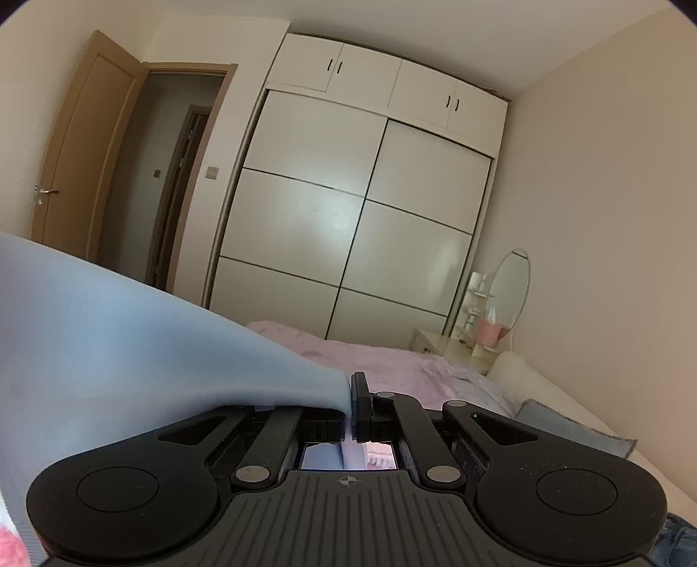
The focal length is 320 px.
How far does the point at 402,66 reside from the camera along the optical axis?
1.785 m

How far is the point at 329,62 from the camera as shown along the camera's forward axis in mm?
1766

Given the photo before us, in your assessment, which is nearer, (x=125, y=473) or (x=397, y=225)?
(x=125, y=473)

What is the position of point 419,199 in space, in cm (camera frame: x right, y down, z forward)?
(50.5, -69.9, 208.5)

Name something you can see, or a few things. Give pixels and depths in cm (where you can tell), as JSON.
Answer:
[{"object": "oval mirror", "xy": [514, 288]}, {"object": "white sliding-door wardrobe", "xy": [357, 218], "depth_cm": 211.5}, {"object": "grey cushion", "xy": [571, 428]}, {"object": "pink bed", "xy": [370, 362]}, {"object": "open brown door", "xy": [83, 148], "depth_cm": 142.3}]

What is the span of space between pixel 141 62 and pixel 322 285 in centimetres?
236.7

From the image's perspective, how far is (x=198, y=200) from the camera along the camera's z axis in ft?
6.479

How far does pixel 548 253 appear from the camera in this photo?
1.451 metres

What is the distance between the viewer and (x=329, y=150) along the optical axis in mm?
1957

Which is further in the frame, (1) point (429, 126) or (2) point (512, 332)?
(1) point (429, 126)

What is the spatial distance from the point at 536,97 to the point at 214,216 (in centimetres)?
242.1

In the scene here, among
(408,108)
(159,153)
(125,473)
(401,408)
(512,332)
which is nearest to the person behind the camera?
(125,473)

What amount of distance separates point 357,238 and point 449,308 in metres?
0.838

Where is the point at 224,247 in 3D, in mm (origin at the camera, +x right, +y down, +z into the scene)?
(-832, -386, 2134)

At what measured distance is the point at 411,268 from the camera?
7.296 ft

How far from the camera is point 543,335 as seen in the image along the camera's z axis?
135.2 centimetres

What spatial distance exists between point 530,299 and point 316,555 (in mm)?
1780

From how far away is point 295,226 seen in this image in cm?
212.4
